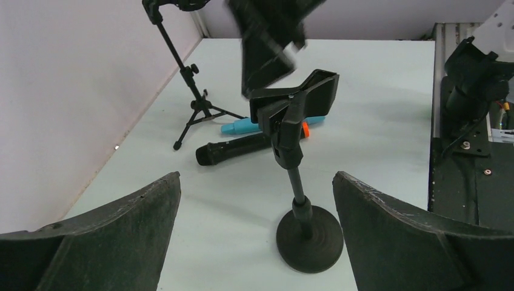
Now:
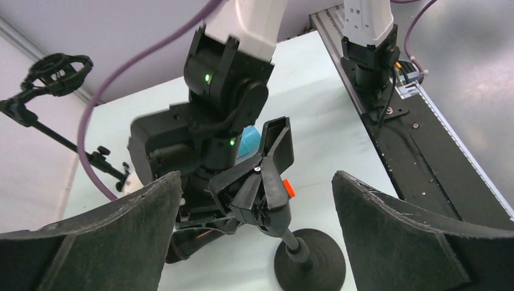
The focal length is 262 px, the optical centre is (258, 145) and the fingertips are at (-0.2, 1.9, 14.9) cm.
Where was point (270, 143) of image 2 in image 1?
[311, 84]
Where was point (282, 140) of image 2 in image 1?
[321, 87]
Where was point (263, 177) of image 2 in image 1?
[290, 104]
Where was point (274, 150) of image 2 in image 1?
[311, 90]
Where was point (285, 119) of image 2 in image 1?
[334, 74]
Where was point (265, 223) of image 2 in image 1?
[278, 143]
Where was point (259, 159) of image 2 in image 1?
[296, 91]
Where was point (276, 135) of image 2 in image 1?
[319, 81]
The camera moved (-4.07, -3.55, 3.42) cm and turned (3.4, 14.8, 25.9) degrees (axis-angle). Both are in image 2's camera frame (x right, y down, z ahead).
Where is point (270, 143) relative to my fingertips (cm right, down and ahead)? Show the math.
In image 1: (311, 84)
Lens distortion: small
With the camera's turn undone = (311, 84) rotated by (-3.4, -14.8, -25.9) degrees = (217, 98)
Shift in x = 217 − 270 = -53 px
Pixels from centre = 217 − 258 = -41 px
Depth = (focal length × move right − pixels from centre × move ahead) ÷ shift = (262 × (-4.07) − (-41) × 3.42) ÷ (-53) = (-1066.34 − (-140.22)) ÷ (-53) = -926.12 ÷ (-53) = 17.5 cm
Right of the camera = (x − centre x) × depth ÷ focal length = (270 − 258) × 17.5 ÷ 262 = 0.8 cm
Down from the camera = (y − centre y) × depth ÷ focal length = (143 − 145) × 17.5 ÷ 262 = -0.1 cm
From the fingertips = (right, down, depth) − fingertips = (0.8, -0.1, 17.5) − (-0.2, 1.9, 14.9) = (1.0, -2.0, 2.6) cm
Between the fingers? no
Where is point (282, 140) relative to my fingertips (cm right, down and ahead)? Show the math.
In image 1: (321, 87)
Lens distortion: small
With the camera's turn undone = (321, 87) rotated by (-3.4, -14.8, -25.9) degrees = (227, 97)
Shift in x = 227 − 282 = -55 px
Pixels from centre = 227 − 258 = -31 px
Depth = (focal length × move right − pixels from centre × move ahead) ÷ shift = (262 × (-4.07) − (-31) × 3.42) ÷ (-55) = (-1066.34 − (-106.02)) ÷ (-55) = -960.32 ÷ (-55) = 17.5 cm
Right of the camera = (x − centre x) × depth ÷ focal length = (282 − 258) × 17.5 ÷ 262 = 1.6 cm
Down from the camera = (y − centre y) × depth ÷ focal length = (140 − 145) × 17.5 ÷ 262 = -0.3 cm
From the fingertips = (right, down, depth) − fingertips = (1.6, -0.3, 17.5) − (-0.2, 1.9, 14.9) = (1.8, -2.2, 2.6) cm
Between the fingers? no
